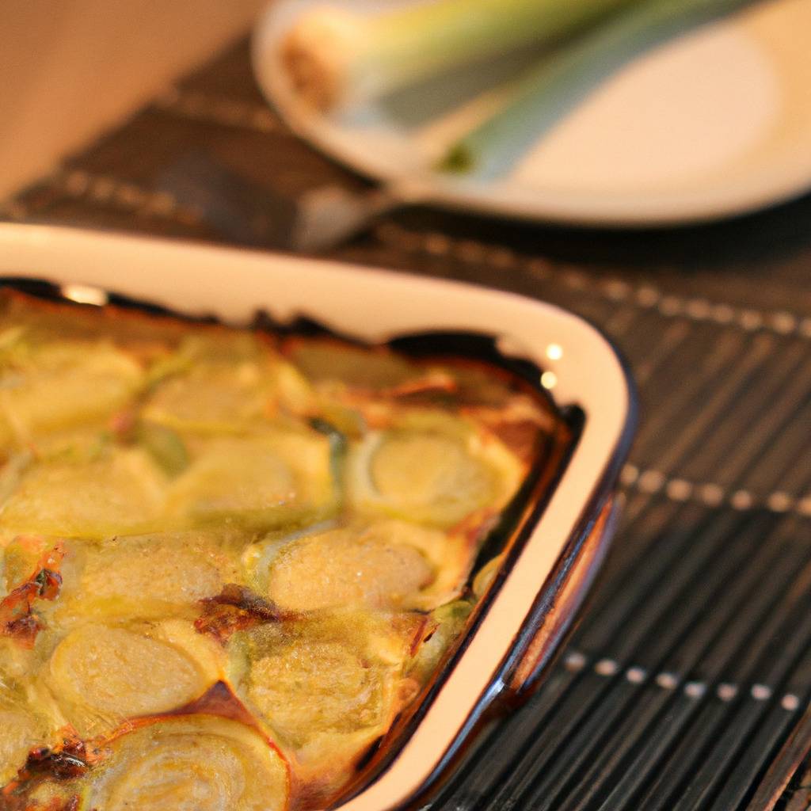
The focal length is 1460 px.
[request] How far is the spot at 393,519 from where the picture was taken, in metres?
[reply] 0.321 metres.
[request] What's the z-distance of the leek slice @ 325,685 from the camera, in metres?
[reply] 0.296 metres.
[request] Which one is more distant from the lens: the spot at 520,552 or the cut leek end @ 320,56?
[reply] The cut leek end @ 320,56.
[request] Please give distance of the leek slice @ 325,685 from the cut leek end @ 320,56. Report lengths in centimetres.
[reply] 26.9 centimetres.
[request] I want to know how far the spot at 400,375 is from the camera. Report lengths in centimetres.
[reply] 34.8 centimetres.
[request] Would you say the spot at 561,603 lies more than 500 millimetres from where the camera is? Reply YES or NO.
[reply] NO.
